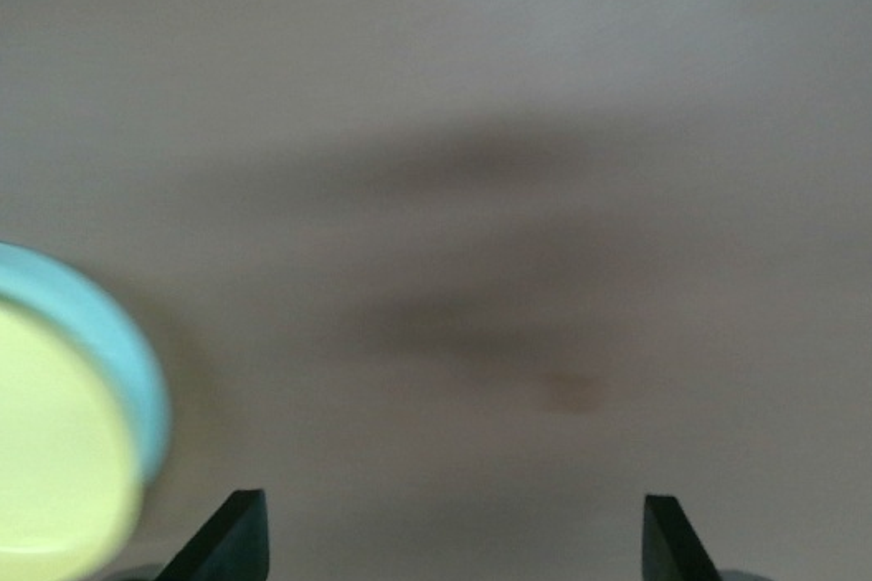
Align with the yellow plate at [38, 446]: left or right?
Left.
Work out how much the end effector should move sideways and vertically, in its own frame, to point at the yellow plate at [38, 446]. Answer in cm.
Left 24.2 centimeters, down 5.5 centimeters.
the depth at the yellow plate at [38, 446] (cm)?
34.7 centimeters.
